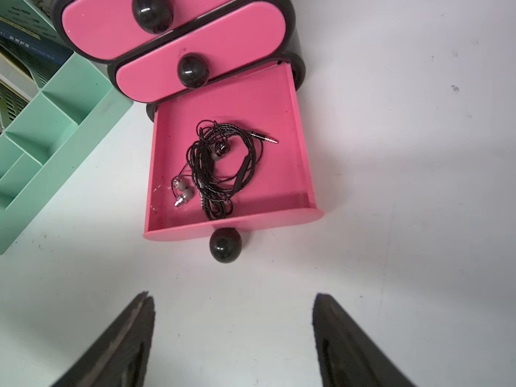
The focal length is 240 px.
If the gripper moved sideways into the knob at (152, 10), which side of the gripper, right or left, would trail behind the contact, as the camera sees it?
Right.
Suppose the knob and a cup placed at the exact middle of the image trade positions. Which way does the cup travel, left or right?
Left.
